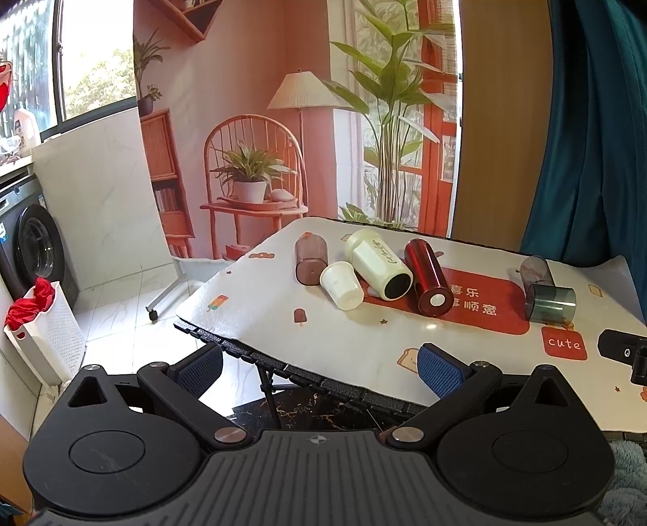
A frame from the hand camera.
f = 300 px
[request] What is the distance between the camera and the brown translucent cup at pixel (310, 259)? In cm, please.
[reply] 55.8
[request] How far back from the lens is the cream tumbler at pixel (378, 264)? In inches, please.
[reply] 20.3
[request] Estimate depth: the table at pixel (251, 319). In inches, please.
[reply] 19.9
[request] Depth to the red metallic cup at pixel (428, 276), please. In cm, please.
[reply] 50.2
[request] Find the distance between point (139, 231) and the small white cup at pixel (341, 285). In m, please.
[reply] 1.558
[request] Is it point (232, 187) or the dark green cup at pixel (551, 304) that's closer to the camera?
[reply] dark green cup at pixel (551, 304)
